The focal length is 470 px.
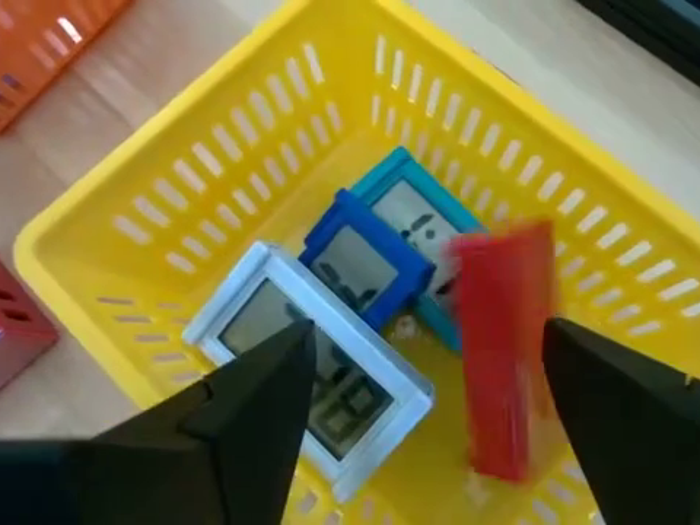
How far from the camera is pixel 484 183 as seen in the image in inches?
5.72

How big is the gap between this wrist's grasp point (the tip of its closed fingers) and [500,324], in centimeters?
1.9

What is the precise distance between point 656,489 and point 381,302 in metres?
0.080

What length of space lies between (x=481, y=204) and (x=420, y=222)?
2.3 cm

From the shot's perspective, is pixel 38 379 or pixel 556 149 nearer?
pixel 556 149

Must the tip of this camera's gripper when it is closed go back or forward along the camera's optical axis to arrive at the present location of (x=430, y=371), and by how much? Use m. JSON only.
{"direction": "forward", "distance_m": 0.044}

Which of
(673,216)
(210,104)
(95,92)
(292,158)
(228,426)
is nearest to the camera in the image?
(228,426)

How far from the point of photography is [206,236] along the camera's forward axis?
6.03 inches

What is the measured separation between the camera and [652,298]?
125 millimetres

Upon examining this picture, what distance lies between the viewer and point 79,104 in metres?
0.194

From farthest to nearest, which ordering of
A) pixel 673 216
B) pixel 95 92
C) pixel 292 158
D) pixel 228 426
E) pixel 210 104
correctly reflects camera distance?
pixel 95 92 > pixel 292 158 > pixel 210 104 > pixel 673 216 > pixel 228 426

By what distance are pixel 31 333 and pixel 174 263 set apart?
51 mm

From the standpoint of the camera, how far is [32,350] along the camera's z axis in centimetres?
16.2

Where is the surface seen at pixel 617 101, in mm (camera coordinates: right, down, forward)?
(102, -62, 172)

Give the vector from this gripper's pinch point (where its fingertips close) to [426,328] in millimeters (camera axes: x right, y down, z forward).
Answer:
(5, 4, 47)

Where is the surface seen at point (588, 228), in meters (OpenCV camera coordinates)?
(0.067, -0.010, 0.126)

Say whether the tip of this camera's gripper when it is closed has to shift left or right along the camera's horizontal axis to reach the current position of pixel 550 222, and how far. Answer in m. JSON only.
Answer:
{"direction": "right", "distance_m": 0.038}

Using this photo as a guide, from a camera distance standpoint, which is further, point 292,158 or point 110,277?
point 292,158

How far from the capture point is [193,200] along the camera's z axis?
5.52 inches

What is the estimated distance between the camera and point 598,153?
11.0 centimetres

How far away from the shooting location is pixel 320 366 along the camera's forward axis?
12.5 centimetres

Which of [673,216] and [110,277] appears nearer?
[673,216]

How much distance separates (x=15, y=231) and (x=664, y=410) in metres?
0.207

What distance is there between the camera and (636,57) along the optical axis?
17.5cm

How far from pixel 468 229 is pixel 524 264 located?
35mm

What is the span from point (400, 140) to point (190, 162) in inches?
2.80

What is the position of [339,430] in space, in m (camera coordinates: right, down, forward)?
(-0.002, 0.043, 0.120)
